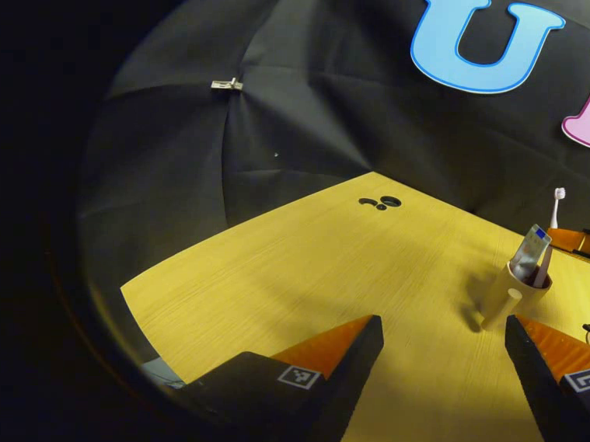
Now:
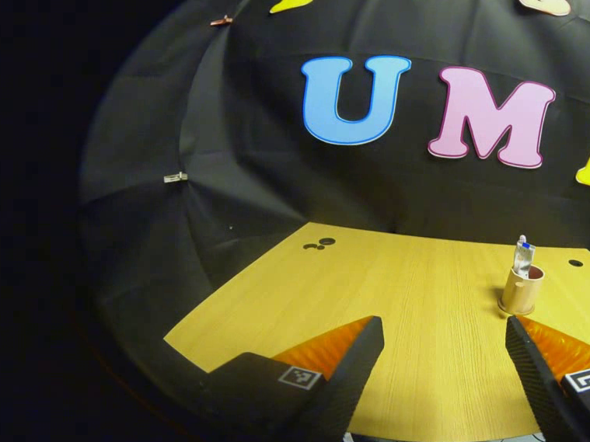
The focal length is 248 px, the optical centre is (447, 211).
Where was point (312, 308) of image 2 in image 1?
[337, 291]
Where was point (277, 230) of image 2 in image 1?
[331, 171]
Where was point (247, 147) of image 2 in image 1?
[328, 68]
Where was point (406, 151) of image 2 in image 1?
[533, 120]
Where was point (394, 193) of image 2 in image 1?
[497, 167]
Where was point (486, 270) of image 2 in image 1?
[572, 295]
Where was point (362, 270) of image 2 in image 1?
[425, 254]
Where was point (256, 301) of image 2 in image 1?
[261, 256]
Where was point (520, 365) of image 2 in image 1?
on the gripper
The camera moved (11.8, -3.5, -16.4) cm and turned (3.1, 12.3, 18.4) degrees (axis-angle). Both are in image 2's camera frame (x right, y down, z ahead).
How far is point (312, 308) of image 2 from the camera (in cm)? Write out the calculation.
Same point in image 1: (337, 291)
Lens distortion: too large to triangulate
Depth by eye ≈ 42.4 cm
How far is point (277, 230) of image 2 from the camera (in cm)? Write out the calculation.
Same point in image 1: (331, 171)
Lens distortion: too large to triangulate
Depth by eye ≈ 73.1 cm
